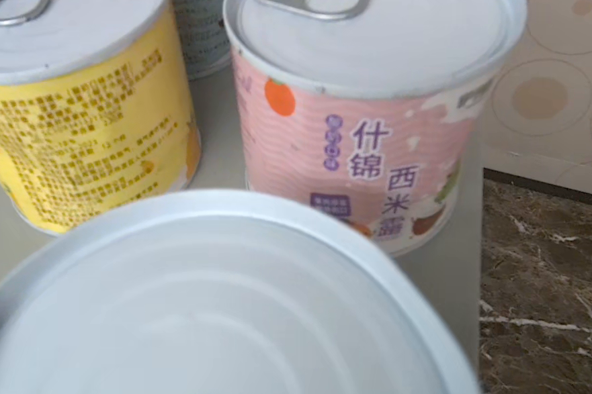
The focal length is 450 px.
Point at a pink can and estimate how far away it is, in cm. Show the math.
Pixel: (374, 23)
Endpoints: (225, 19), (477, 118)
Span in the image = sqrt((477 - 225)^2 + (118 - 19)^2) = 271 px
Physical span: about 6.6 cm
Distance = focal length * physical span / span in the image = 450 * 6.6 / 271 = 11.0 cm
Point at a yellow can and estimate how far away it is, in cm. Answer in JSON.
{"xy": [43, 37], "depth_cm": 12.1}
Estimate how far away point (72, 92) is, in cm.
11.5
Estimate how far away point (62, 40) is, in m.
0.12
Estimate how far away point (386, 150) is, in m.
0.11
